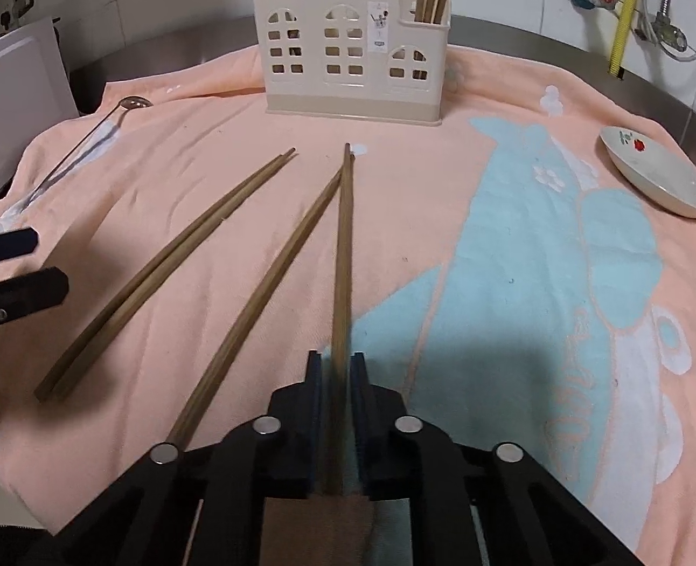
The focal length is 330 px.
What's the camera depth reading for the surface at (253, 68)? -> 354 mm
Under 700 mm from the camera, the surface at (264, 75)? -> Yes
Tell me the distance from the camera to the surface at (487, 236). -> 188 mm
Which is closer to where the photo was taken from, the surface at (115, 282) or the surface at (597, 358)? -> The surface at (597, 358)
